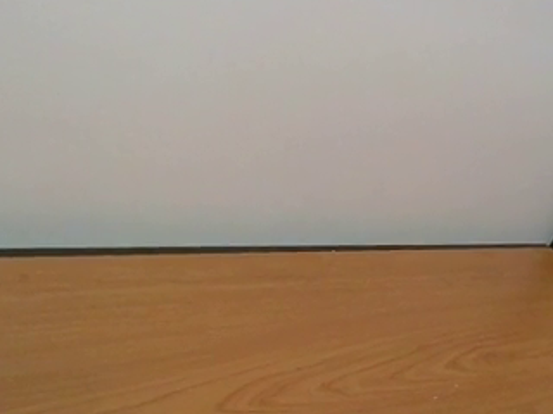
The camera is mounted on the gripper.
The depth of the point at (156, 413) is 490 mm.
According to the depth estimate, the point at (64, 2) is 543 mm from the camera.
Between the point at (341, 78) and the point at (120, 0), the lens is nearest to the point at (120, 0).
